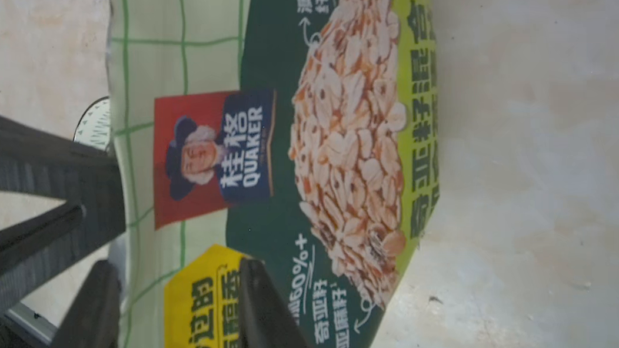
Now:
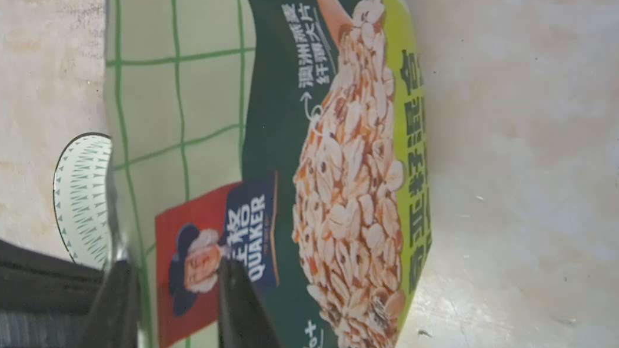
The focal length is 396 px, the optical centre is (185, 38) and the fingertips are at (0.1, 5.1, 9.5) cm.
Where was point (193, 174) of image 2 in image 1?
[192, 73]
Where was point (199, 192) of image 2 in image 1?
[198, 91]
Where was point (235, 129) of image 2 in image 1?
[234, 41]
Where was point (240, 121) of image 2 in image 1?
[239, 34]
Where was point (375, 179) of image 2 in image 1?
[375, 116]
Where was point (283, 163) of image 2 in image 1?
[282, 84]
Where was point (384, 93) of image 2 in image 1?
[387, 35]
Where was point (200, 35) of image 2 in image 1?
out of view
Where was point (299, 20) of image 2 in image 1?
out of view
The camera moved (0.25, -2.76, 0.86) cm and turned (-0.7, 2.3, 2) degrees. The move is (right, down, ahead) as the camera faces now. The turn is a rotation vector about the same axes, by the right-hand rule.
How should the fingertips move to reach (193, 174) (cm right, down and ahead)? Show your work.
Match in image 1: (192, 73)
Lens distortion: small
Corrected for the turn = (192, 73) rotated by (0.7, -2.3, -2) degrees = (177, 68)
Disparity in y = 68 - 174 = -106 px
Pixels from centre = 68 - 38 = 30 px
Depth = (focal length * move down - pixels from centre * move ahead) / disparity = (396 * (-2.76) - 30 * 0.86) / (-106) = (-1092.96 - 25.8) / (-106) = -1118.76 / (-106) = 10.6 cm
Right of the camera ~ 0.2 cm
Down from the camera ~ 3.4 cm
From the fingertips = (right, down, depth) - fingertips = (0.2, 3.4, 10.6) - (0.1, 5.1, 9.5) = (0.1, -1.7, 1.1) cm
Between the fingers? no
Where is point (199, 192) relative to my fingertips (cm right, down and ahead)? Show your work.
Match in image 1: (198, 91)
Lens distortion: small
Corrected for the turn = (198, 91) rotated by (0.7, -2.3, -2) degrees = (184, 86)
Disparity in y = 86 - 192 = -106 px
Pixels from centre = 86 - 38 = 48 px
Depth = (focal length * move down - pixels from centre * move ahead) / disparity = (396 * (-2.76) - 48 * 0.86) / (-106) = (-1092.96 - 41.28) / (-106) = -1134.24 / (-106) = 10.7 cm
Right of the camera ~ 0.4 cm
Down from the camera ~ 3.9 cm
From the fingertips = (right, down, depth) - fingertips = (0.4, 3.9, 10.7) - (0.1, 5.1, 9.5) = (0.3, -1.2, 1.2) cm
Between the fingers? no
